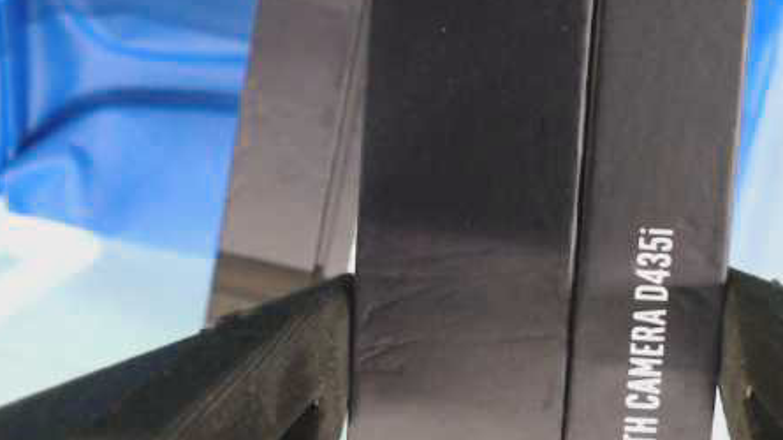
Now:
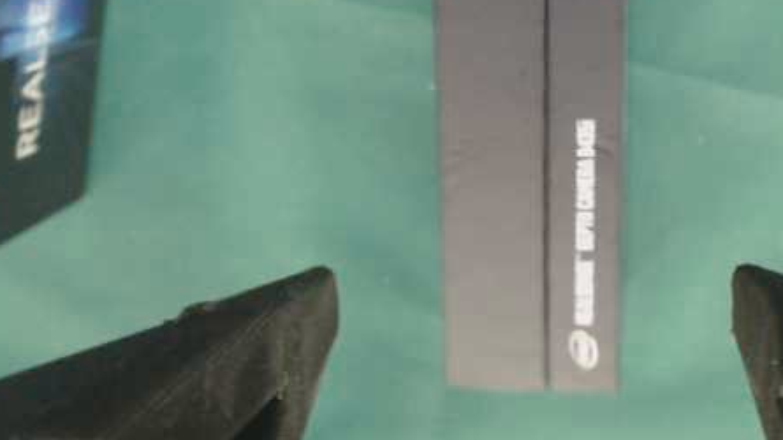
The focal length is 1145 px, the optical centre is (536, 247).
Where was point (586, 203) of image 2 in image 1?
out of view
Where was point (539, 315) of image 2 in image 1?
out of view
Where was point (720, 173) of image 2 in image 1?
out of view
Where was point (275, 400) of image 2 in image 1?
on the gripper
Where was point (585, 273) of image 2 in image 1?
out of view
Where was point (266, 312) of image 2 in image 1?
on the gripper
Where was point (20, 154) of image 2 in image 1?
out of view
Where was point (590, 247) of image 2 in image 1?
out of view
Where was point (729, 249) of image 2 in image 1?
out of view
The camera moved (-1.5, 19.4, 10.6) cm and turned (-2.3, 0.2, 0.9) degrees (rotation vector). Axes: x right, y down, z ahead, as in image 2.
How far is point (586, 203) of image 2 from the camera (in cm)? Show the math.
In image 1: out of view, so can't triangulate
Depth by eye ≈ 32.0 cm
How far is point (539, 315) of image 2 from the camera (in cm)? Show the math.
In image 1: out of view, so can't triangulate
Depth by eye ≈ 33.2 cm
